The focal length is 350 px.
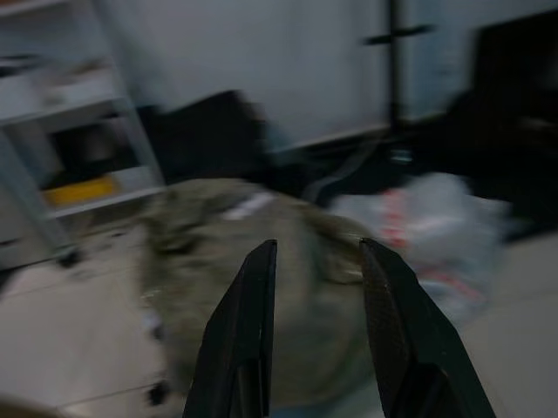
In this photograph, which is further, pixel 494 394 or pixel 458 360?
pixel 494 394

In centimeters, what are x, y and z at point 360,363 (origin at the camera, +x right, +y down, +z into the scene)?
(16.4, 31.8, 69.7)

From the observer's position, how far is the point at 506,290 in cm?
94.5

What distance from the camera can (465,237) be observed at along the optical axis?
34.46 inches

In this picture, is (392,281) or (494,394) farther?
(494,394)

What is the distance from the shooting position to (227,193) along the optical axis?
789 millimetres

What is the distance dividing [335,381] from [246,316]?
0.701m

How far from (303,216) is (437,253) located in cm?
38.8

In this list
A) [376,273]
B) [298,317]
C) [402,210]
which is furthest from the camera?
[402,210]

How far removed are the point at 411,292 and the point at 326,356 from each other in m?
0.631

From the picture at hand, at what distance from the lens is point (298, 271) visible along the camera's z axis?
25.21 inches

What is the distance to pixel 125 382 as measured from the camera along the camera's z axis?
3.146ft

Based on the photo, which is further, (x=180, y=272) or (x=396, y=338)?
(x=180, y=272)

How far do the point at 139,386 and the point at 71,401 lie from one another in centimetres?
19.3

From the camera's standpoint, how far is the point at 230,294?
3.39 inches

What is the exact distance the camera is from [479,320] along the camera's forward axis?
88.6 centimetres

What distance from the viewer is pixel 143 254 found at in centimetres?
78.2

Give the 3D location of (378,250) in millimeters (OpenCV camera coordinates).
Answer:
(29, 13, 103)

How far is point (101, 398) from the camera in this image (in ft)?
3.063

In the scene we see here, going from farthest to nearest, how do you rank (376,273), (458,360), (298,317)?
(298,317) > (376,273) > (458,360)

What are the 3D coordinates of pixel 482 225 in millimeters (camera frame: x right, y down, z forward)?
(542, 54, 925)

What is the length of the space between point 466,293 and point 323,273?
458 millimetres

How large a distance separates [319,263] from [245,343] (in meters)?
0.629
